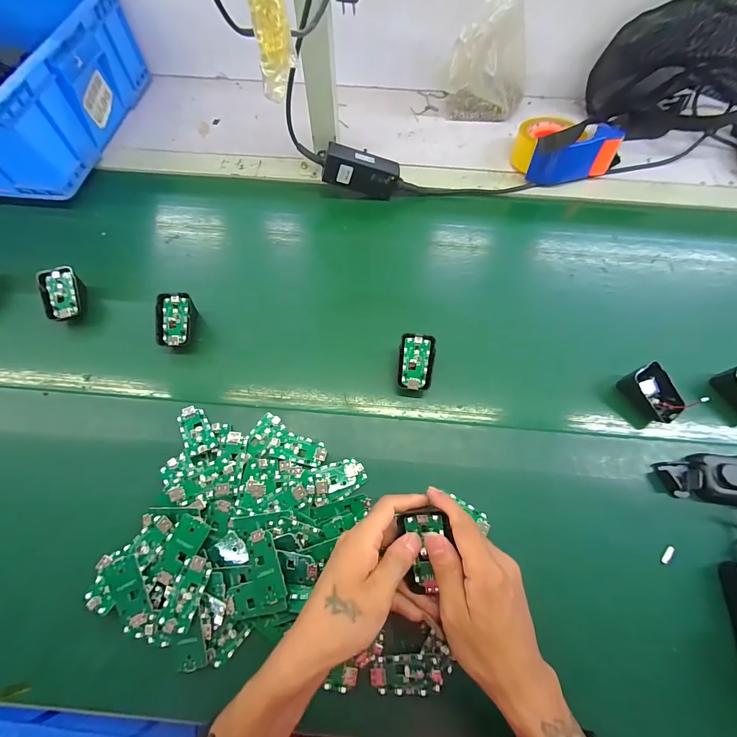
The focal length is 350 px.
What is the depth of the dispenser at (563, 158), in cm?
59.2
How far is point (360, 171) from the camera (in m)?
0.541
